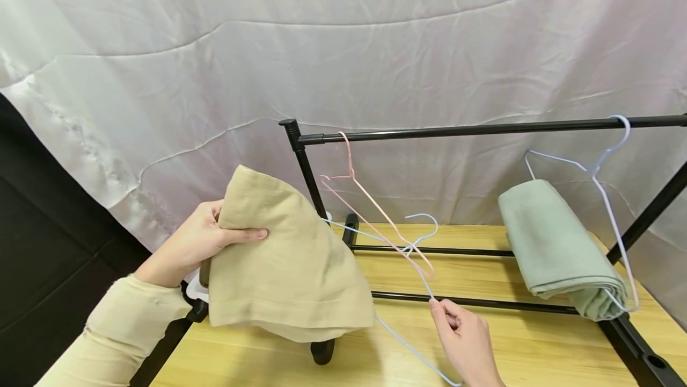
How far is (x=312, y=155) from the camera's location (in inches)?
27.75

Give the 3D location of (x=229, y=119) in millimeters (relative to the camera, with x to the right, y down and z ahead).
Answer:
(-298, -214, 674)

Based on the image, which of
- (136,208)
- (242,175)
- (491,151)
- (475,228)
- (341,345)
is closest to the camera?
(242,175)

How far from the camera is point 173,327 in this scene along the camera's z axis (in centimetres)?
59.3

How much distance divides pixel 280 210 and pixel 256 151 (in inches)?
16.96

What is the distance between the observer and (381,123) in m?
0.614

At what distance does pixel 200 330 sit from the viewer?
0.605m

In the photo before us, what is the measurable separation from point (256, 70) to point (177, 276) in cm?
49.4

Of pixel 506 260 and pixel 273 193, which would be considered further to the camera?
pixel 506 260

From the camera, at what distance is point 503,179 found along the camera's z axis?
672 mm

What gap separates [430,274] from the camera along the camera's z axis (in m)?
0.382

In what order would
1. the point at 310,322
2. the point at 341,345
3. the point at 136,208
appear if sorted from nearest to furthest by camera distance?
the point at 310,322 < the point at 136,208 < the point at 341,345

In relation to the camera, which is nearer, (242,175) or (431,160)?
(242,175)

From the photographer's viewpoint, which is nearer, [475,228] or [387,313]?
[387,313]

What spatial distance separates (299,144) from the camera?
0.456 meters

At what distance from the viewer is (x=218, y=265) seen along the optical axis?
0.348 metres

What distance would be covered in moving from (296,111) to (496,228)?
0.683m

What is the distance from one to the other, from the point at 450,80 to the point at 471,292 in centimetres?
52.1

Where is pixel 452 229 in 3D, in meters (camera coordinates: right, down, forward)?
(0.337, 0.121, 0.784)

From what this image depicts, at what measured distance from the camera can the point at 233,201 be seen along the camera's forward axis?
329 mm

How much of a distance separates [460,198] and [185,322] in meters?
0.785

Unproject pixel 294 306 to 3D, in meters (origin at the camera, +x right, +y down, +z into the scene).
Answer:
(-0.068, 0.179, 0.367)

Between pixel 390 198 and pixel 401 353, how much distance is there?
435 mm
